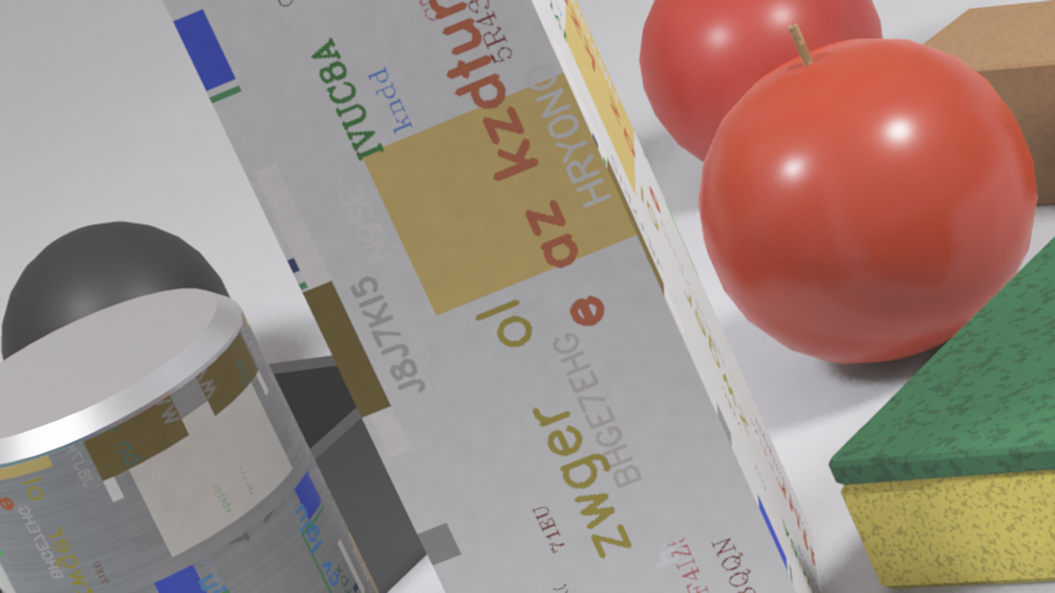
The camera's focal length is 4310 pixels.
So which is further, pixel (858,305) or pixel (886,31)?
Pixel (886,31)
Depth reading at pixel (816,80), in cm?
102.5 centimeters
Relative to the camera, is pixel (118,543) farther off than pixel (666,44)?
Nope
